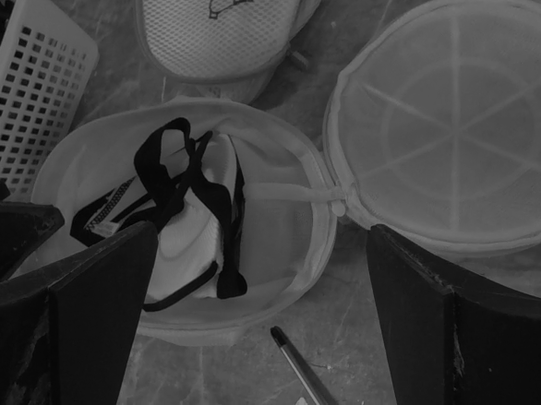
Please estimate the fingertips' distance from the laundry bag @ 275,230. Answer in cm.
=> 8.6
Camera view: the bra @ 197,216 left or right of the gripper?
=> left
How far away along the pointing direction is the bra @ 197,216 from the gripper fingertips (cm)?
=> 4.2
